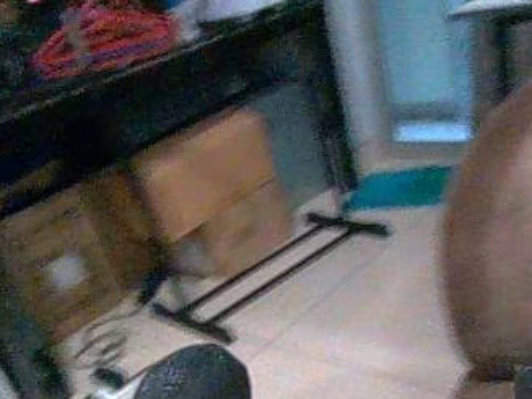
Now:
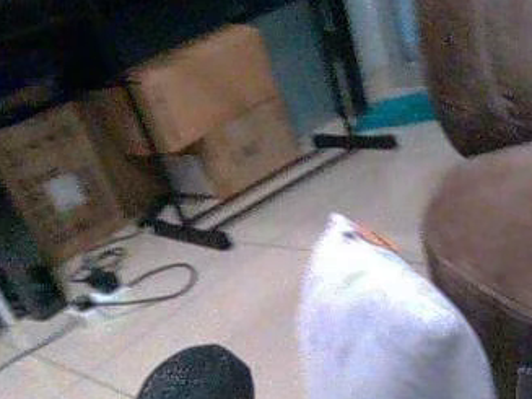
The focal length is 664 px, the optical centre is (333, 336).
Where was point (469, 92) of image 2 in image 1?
[487, 336]
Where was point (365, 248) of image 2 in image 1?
out of view
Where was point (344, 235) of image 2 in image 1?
out of view
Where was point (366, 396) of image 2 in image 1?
out of view
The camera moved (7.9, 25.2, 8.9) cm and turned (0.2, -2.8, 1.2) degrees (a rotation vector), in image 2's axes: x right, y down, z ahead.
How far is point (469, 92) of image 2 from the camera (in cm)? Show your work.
In image 1: (487, 336)
Lens distortion: small
Without the rotation = (487, 336) rotated by (-0.2, 2.8, -1.2) degrees = (522, 335)
Parallax in y = 335 - 92 = 243 px
Pixels from centre = 335 - 336 = -1 px
Depth = (focal length * move down - pixels from centre * move ahead) / parallax = (664 * 25.2 - (-1) * 8.9) / 243 = (16732.8 - (-8.9)) / 243 = 16741.7 / 243 = 68.9 cm
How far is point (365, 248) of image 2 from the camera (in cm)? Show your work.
In image 1: out of view, so can't triangulate
Depth ~ 59.1 cm
